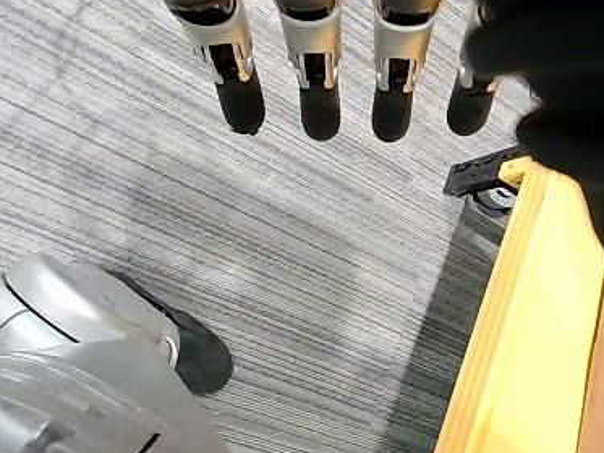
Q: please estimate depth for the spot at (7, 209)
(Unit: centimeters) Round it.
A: The spot at (7, 209) appears at a camera distance of 53cm.
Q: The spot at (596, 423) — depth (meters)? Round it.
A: The camera is separated from the spot at (596, 423) by 0.50m.
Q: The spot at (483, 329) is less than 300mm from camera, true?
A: no
